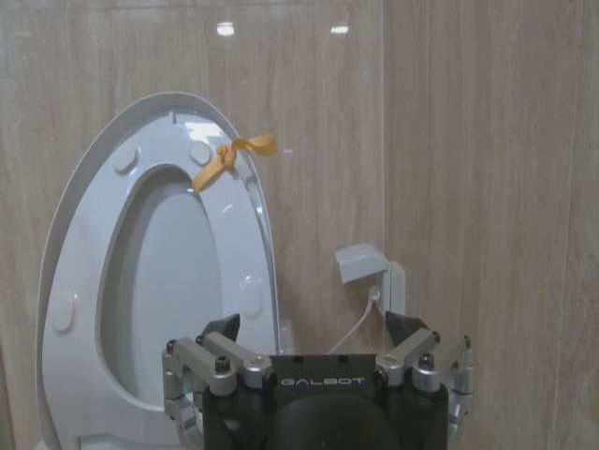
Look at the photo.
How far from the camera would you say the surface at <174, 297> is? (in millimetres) 518 mm
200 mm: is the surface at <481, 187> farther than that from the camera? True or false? true
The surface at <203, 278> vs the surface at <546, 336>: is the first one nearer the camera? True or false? false
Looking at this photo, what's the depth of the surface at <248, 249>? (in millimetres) 449 mm
